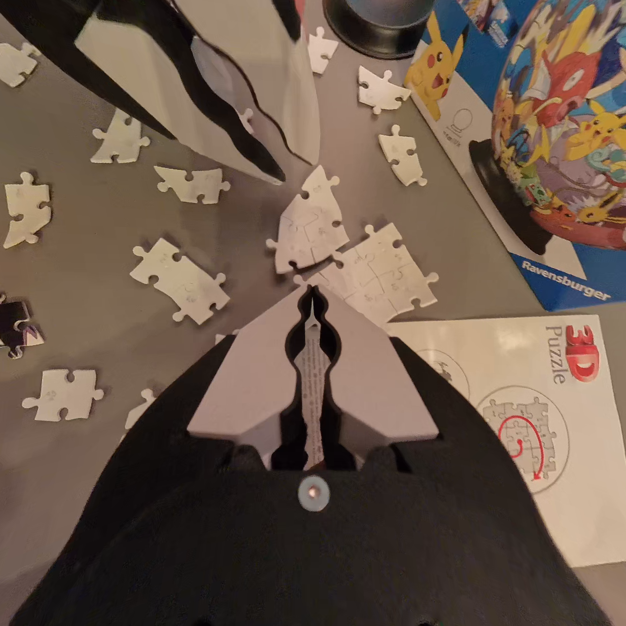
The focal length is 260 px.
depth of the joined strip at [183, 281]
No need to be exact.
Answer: The joined strip at [183, 281] is at a depth of 16 cm.
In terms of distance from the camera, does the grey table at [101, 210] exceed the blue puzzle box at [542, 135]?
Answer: Yes
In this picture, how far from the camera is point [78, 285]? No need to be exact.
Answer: Point [78, 285] lies at roughly 16 cm from the camera.
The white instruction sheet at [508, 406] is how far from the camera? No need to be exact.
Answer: The white instruction sheet at [508, 406] appears at a camera distance of 17 cm.
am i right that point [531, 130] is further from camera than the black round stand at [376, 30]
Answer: No
